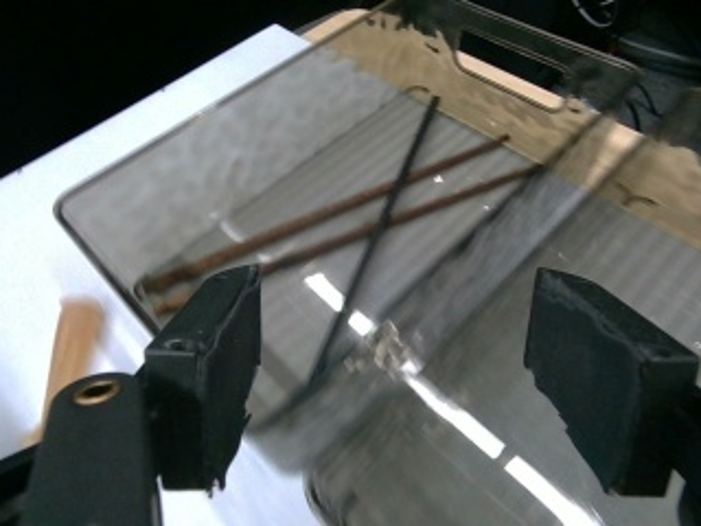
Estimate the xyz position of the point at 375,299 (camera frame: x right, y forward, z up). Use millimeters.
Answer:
(14, 261, -20)

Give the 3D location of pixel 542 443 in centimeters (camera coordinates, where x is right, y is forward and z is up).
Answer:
(8.7, 21.4, -8.2)

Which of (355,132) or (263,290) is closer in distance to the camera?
(263,290)

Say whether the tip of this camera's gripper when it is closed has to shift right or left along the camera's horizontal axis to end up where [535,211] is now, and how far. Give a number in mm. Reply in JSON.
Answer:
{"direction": "right", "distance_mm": 83}

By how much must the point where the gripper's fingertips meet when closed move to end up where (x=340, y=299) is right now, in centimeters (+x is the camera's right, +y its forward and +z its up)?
(-1.4, 15.0, -1.1)

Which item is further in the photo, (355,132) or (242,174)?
(355,132)

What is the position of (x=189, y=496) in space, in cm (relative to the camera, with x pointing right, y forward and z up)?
(-7.4, 21.5, -10.7)

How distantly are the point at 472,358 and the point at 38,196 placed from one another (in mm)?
313

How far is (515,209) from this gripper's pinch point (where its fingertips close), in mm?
120

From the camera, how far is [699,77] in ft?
4.293

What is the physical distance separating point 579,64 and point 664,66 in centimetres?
142.0

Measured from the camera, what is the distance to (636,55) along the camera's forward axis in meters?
1.398

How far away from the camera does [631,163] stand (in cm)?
26.6

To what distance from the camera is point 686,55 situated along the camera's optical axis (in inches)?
52.01

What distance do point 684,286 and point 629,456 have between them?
0.749ft

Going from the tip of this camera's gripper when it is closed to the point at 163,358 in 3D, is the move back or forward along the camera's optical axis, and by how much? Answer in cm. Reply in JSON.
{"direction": "back", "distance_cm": 4.6}

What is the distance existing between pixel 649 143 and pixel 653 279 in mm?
72

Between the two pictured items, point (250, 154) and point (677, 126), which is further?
point (250, 154)

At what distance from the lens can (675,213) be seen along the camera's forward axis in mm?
273

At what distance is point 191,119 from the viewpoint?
0.832ft

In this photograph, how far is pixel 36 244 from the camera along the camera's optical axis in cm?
30.8

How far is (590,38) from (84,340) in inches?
60.09

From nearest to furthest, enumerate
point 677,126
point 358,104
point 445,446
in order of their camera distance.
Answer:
point 445,446 → point 677,126 → point 358,104

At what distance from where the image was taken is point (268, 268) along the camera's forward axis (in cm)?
27.5

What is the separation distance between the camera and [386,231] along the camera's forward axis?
11.28 inches

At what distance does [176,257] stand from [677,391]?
0.271 metres

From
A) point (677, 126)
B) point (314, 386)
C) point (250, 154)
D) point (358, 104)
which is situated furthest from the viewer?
point (358, 104)
